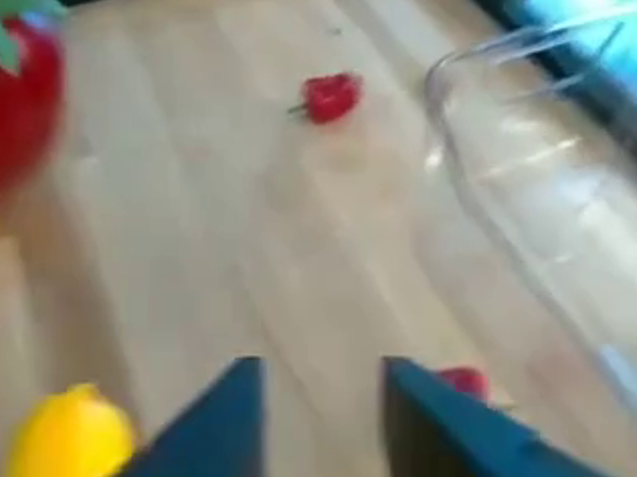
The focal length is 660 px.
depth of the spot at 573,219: 15 inches.
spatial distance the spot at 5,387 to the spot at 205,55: 11 inches.
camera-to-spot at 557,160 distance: 16 inches.
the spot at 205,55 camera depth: 19 inches.
